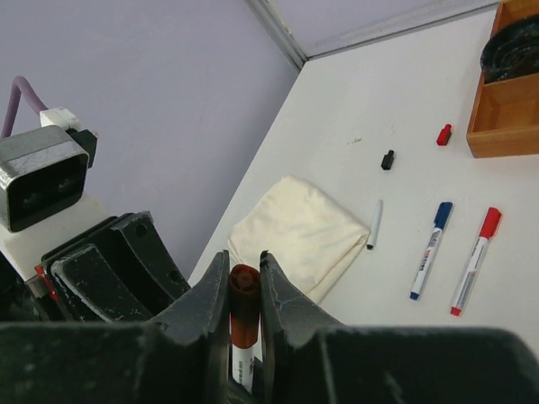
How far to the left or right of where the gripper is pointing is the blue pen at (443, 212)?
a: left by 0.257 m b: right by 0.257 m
b
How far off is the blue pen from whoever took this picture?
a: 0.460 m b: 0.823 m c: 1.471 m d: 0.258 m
a
